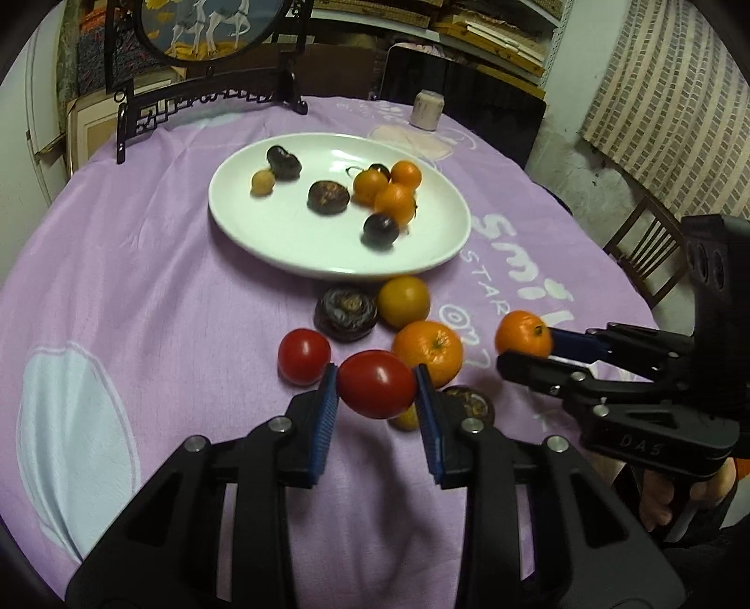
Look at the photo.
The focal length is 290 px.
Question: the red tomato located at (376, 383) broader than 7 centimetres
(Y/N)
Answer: N

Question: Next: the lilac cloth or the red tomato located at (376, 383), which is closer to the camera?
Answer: red tomato

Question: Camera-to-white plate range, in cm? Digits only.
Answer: 23.4

